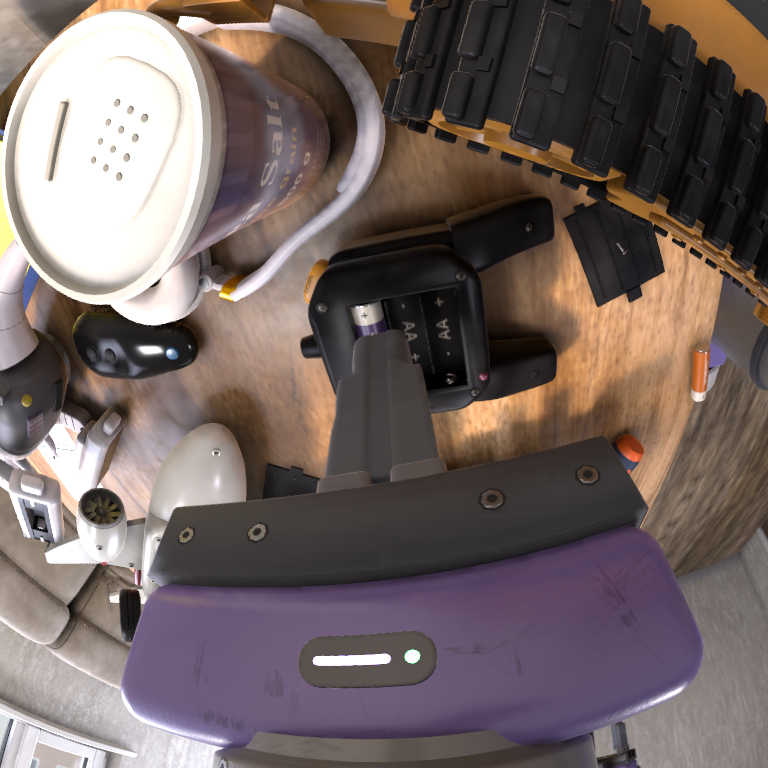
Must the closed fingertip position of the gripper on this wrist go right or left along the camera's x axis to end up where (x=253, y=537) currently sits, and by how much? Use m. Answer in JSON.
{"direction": "left", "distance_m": 0.025}

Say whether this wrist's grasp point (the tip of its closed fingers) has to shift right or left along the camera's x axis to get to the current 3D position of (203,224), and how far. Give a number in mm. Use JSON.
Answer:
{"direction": "left", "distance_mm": 44}

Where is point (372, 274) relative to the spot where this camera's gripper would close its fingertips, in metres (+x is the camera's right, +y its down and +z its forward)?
(-0.006, -0.038, 0.002)

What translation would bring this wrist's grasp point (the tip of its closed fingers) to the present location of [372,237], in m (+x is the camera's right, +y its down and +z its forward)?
(-0.007, -0.065, 0.025)

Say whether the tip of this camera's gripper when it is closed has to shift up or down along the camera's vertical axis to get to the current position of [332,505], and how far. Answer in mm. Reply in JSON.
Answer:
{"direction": "down", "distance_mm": 32}

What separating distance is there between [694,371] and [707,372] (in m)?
0.011

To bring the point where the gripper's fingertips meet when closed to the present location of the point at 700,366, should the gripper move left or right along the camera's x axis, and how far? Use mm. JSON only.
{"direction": "right", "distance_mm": 234}

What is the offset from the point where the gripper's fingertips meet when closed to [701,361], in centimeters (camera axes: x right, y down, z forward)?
(23.3, -0.8, 5.1)

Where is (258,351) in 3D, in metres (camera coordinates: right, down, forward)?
(-0.084, -0.022, 0.238)

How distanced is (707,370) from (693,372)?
1.2cm

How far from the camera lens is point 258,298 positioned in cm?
21.7

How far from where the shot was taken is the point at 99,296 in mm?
76

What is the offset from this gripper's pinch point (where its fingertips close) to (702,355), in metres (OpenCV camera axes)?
(0.231, -0.012, 0.048)

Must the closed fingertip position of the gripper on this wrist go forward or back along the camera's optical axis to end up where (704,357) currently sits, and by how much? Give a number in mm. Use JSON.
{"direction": "forward", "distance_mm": 48}

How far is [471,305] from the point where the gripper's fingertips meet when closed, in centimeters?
4.6

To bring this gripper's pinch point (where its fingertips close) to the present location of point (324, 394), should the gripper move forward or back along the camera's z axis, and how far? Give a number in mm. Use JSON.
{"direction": "forward", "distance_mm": 102}

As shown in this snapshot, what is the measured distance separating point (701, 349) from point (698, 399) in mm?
46

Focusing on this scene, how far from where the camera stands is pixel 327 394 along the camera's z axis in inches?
10.04

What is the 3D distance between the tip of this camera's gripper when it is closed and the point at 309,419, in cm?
13.3

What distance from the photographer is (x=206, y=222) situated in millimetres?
76
